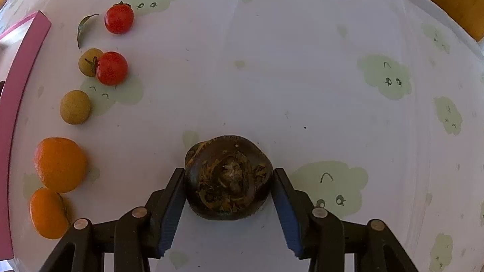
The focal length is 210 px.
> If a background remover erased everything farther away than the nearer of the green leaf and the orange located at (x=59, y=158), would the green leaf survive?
no
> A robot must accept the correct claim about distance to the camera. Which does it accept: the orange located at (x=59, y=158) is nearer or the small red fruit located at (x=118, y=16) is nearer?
the orange is nearer
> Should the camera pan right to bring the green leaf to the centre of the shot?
no
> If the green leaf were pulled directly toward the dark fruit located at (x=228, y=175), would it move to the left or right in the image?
right
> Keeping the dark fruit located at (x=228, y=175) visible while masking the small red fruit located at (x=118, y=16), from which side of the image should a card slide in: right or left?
left
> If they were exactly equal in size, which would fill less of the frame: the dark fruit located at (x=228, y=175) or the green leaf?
the green leaf
